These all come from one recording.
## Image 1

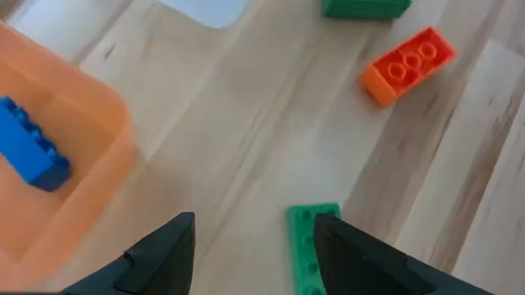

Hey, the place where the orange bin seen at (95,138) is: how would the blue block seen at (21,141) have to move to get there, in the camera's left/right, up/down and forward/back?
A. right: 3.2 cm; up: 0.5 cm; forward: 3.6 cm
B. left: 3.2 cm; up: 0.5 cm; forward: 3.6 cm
A. right: 3.2 cm; up: 0.5 cm; forward: 3.6 cm
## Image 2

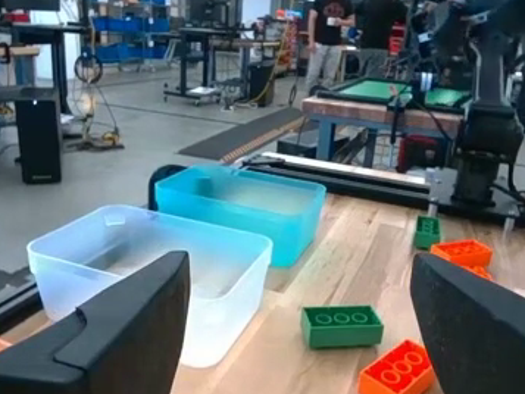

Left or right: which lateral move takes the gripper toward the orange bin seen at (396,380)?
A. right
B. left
A. right
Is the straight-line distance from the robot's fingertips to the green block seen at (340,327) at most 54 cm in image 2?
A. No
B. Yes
B. Yes
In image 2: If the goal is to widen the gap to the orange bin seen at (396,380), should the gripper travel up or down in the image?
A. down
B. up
B. up
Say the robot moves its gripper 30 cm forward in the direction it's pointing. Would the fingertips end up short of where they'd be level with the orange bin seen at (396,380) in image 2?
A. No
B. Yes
A. No
